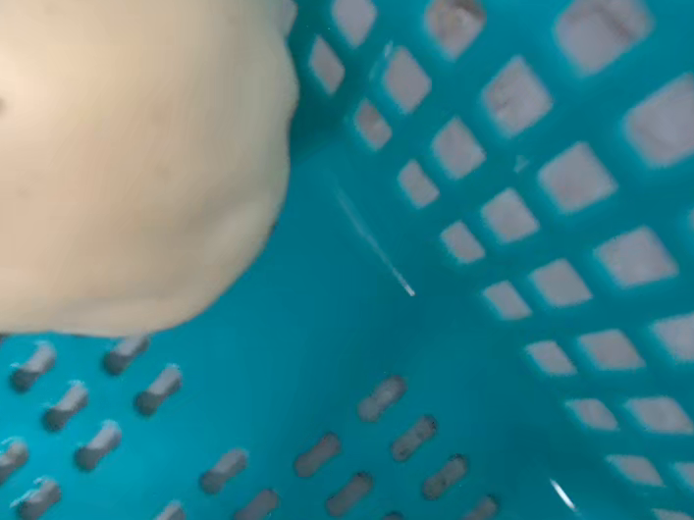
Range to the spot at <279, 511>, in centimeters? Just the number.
12.0
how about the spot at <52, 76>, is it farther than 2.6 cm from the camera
yep
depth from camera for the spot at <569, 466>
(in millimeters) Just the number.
123
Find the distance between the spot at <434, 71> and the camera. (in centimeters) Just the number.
8.8
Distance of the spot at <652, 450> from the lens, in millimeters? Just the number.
107
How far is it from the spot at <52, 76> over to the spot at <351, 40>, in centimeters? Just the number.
4.6
